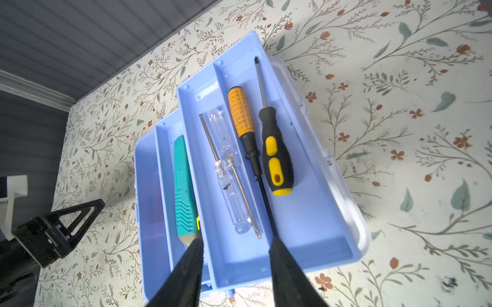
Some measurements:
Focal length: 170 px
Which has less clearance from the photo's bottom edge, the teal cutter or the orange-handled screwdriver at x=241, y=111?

the teal cutter

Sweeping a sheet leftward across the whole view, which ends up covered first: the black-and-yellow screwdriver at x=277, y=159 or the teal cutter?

the black-and-yellow screwdriver

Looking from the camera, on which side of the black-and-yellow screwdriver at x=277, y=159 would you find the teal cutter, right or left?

left

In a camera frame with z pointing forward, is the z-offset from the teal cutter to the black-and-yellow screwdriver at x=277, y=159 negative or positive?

negative

